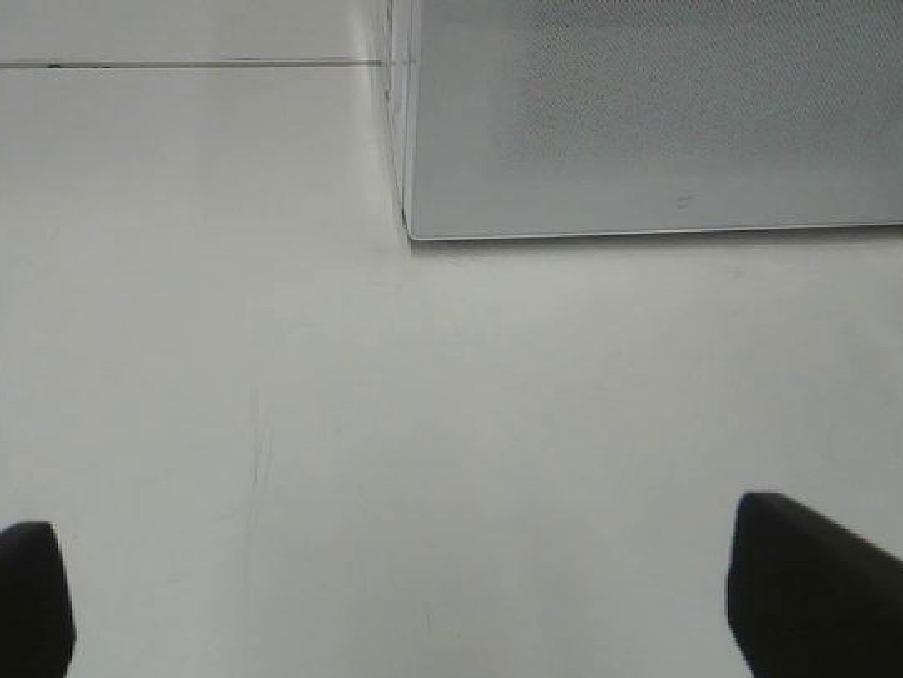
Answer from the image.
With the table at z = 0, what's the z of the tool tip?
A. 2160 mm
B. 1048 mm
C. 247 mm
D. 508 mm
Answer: C
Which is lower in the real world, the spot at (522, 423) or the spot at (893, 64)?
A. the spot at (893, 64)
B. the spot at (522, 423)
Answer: B
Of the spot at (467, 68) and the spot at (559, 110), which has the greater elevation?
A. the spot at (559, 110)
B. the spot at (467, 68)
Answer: B
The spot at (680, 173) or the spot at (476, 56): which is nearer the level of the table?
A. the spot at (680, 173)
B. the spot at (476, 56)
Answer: A
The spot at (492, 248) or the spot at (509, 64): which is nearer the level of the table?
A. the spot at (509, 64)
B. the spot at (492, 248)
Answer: B
